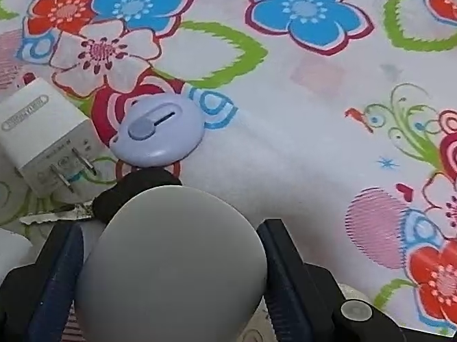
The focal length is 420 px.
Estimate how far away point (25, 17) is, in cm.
28.2
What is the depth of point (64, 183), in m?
0.191
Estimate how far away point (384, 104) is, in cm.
19.4
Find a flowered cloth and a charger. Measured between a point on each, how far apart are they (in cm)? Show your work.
Flowered cloth: at (364, 113), depth ≈ 19.3 cm
Charger: at (44, 135), depth ≈ 18.0 cm
Gap across the image ≈ 15.1 cm
Depth gap = 19.3 - 18.0 = 1.3 cm
Total distance = √(gap across the image² + depth gap²) = √(15.1² + 1.3²) = 15.2 cm
